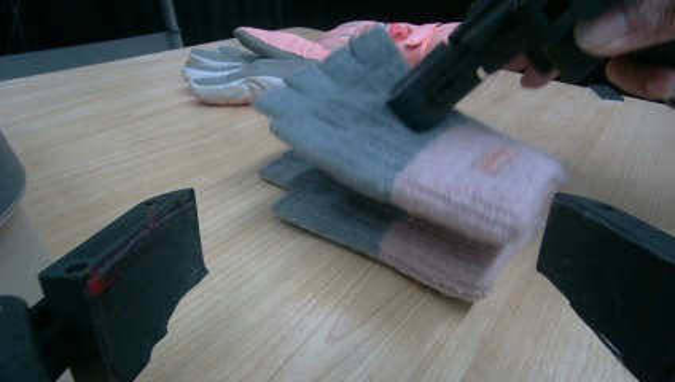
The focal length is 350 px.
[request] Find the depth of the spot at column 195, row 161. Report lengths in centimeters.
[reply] About 24.8 cm
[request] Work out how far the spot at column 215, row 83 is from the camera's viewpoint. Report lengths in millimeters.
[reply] About 322 mm
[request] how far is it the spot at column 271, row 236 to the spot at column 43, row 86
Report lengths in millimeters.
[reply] About 362 mm
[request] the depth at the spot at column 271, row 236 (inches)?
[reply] About 7.3 in
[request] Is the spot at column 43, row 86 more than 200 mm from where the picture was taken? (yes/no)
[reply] Yes
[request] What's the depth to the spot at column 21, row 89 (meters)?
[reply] About 0.360 m
